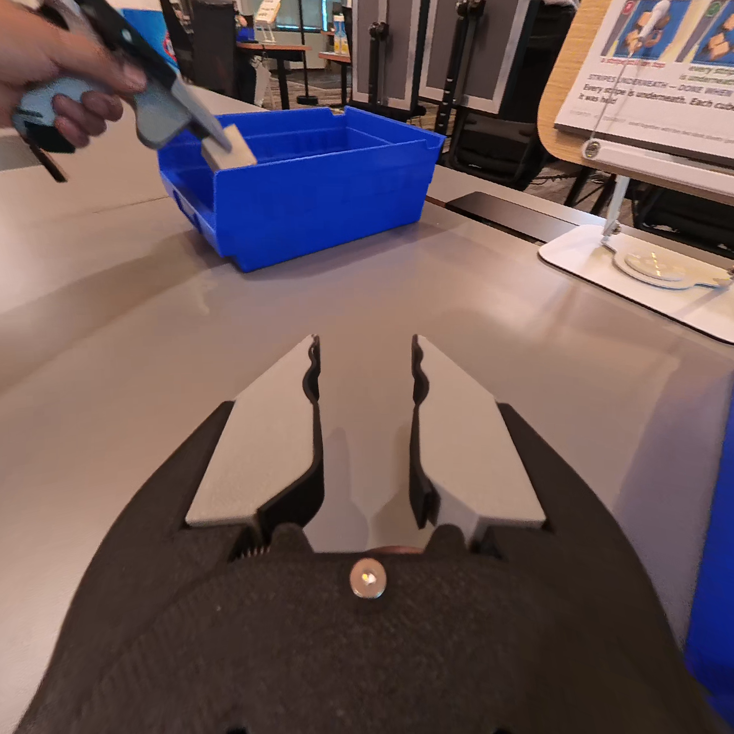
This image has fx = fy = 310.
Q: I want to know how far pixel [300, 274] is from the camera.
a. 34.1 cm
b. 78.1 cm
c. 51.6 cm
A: a. 34.1 cm
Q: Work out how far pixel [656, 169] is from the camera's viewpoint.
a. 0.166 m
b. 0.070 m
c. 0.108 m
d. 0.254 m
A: d. 0.254 m
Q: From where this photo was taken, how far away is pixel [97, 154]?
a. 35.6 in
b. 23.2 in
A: b. 23.2 in
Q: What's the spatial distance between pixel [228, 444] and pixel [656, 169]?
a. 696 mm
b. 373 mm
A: b. 373 mm
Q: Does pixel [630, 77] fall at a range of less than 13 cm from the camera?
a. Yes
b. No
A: b. No
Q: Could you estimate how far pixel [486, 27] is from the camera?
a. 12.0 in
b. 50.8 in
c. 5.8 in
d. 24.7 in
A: d. 24.7 in
